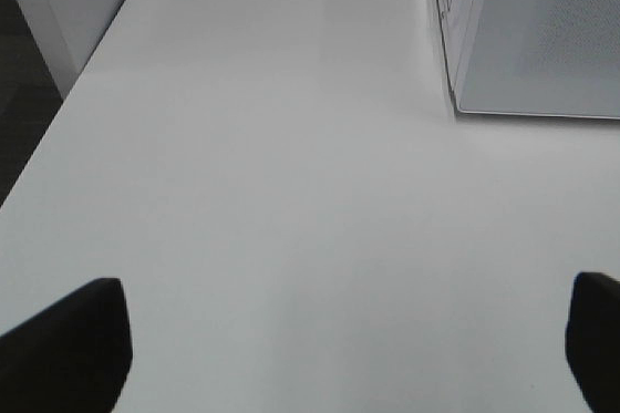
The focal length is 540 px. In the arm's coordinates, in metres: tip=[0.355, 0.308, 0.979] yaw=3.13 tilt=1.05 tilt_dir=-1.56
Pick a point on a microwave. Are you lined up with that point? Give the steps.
Microwave: at (585, 20)
Where the gripper would land if lowered vertically: below the picture
Error right in the picture ≈ 0.190 m
Error up in the picture ≈ 0.326 m
Picture right, in the arm's axes = (cos(yaw), sin(yaw)) = (cos(3.13), sin(3.13)) = (-1.000, 0.012)
Picture up, in the arm's axes = (-sin(yaw), cos(yaw)) = (-0.012, -1.000)
Move = error right * picture right + error up * picture up = 0.190 * (-1.000, 0.012) + 0.326 * (-0.012, -1.000) = (-0.194, -0.324) m
Target = tip + move = (0.355, 0.308) + (-0.194, -0.324) = (0.161, -0.016) m
Length of the move = sqrt((-0.194)^2 + (-0.324)^2) = 0.378 m
Lined up (within 0.02 m)? 0.378 >= 0.02, so no
